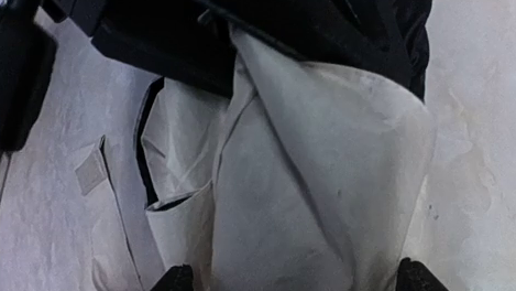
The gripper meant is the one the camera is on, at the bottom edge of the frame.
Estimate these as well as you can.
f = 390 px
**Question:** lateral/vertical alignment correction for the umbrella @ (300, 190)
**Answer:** Right by 0.1 centimetres and up by 2.7 centimetres

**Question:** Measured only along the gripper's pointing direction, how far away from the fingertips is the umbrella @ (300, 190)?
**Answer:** Roughly 0.7 centimetres

